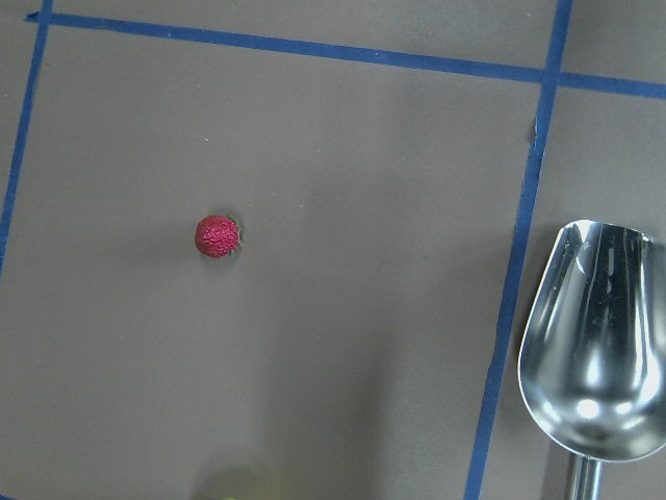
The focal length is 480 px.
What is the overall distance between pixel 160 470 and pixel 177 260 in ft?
0.529

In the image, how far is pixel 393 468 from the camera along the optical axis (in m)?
0.343

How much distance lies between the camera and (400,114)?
347 millimetres

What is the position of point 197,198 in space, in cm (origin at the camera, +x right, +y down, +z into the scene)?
(-10.5, -3.8, 36.9)

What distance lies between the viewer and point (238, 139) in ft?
1.197

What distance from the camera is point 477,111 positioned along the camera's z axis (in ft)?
1.111

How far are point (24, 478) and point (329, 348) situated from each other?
0.273m

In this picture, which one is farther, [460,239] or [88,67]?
[88,67]

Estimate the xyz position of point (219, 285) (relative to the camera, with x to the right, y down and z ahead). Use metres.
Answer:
(-0.087, 0.028, 0.365)

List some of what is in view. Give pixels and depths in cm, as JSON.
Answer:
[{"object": "strawberry", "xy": [219, 236], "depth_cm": 34.2}, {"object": "metal scoop", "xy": [598, 344], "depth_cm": 30.2}]

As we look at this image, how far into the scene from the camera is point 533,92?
333 millimetres

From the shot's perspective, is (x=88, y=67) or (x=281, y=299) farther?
(x=88, y=67)

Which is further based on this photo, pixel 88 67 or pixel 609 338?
pixel 88 67

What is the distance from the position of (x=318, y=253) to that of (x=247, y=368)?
10.2cm

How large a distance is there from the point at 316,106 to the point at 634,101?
21.8cm

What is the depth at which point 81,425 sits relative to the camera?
380 millimetres

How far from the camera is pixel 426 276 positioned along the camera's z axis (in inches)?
13.48

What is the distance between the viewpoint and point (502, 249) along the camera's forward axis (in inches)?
13.17
